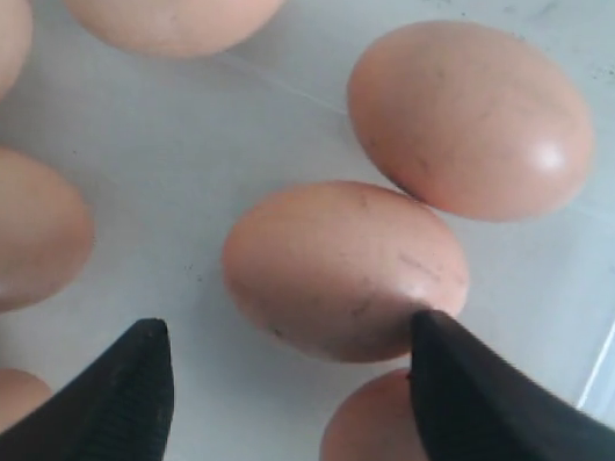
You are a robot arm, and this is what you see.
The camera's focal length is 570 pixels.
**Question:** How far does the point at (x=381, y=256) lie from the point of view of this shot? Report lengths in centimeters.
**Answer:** 11.7 cm

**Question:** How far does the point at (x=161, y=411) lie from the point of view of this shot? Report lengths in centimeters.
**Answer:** 11.1 cm

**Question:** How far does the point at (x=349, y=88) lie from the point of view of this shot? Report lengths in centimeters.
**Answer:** 13.2 cm

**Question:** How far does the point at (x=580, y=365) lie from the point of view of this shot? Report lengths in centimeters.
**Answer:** 17.6 cm

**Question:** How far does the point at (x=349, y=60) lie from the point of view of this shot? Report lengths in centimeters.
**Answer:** 16.9 cm

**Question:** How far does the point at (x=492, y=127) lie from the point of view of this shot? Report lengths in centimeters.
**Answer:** 11.4 cm

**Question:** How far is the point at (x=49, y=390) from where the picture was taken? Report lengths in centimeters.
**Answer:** 14.5 cm

